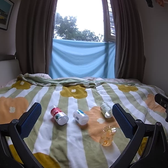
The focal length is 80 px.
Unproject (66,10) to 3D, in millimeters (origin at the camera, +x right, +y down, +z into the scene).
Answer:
(-229, -1074, 868)

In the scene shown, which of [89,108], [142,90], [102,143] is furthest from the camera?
[142,90]

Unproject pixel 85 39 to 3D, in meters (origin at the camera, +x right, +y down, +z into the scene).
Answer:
(0.032, -0.620, 1.071)

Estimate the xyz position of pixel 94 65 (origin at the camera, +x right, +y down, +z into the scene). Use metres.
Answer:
(0.156, -0.264, 1.162)

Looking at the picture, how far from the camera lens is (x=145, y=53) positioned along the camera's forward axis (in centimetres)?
96.4

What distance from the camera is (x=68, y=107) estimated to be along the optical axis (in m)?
0.563

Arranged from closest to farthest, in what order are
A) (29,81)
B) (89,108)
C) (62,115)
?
(62,115)
(89,108)
(29,81)

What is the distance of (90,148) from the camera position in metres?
0.276

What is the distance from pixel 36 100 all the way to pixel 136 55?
133.5cm

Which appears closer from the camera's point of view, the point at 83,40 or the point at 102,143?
the point at 102,143

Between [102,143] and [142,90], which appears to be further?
[142,90]

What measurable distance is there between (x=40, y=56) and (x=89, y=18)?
0.870 metres

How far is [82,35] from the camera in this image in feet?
3.431

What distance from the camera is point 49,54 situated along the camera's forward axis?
0.889 meters

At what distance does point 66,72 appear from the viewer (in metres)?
1.161

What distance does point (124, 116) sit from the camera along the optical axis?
83 mm

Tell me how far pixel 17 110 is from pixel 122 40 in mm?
1290

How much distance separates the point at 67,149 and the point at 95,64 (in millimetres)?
1071

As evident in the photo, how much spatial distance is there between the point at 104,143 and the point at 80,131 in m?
0.135

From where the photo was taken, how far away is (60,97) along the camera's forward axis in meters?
0.672

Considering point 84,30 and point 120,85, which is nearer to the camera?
point 120,85

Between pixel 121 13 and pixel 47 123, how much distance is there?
1.385m

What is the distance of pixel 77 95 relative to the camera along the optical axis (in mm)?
728
